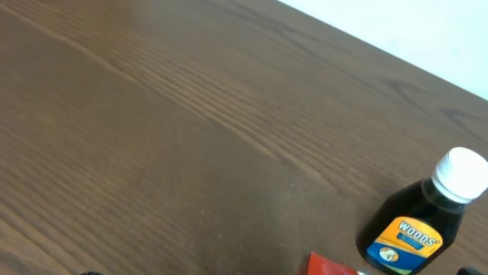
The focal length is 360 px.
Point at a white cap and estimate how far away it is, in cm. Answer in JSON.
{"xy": [462, 177], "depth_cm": 21.3}
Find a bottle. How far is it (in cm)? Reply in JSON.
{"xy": [408, 234], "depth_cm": 24.8}
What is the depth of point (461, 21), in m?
0.52
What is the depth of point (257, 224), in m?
0.28
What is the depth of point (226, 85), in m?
0.40
